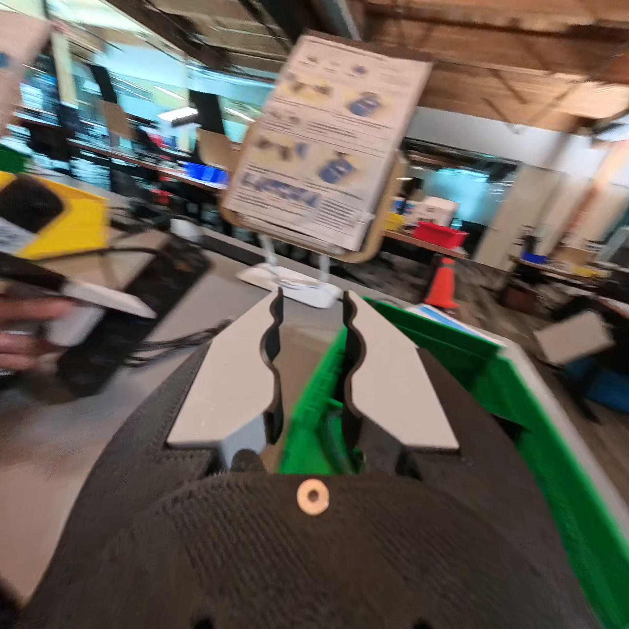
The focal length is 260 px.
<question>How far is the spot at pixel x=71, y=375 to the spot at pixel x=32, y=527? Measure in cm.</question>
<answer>Looks like 11.1 cm.</answer>
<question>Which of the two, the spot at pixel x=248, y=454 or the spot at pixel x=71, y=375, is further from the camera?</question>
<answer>the spot at pixel x=71, y=375</answer>
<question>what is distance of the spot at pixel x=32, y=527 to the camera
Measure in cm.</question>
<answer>About 17.6 cm from the camera.</answer>
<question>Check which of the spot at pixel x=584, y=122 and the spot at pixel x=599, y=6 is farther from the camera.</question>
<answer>Probably the spot at pixel x=584, y=122.</answer>
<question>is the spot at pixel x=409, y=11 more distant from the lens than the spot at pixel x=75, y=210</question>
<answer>yes</answer>
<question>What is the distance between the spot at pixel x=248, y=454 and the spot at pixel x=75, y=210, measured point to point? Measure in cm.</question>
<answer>Best guess: 64.8 cm.</answer>
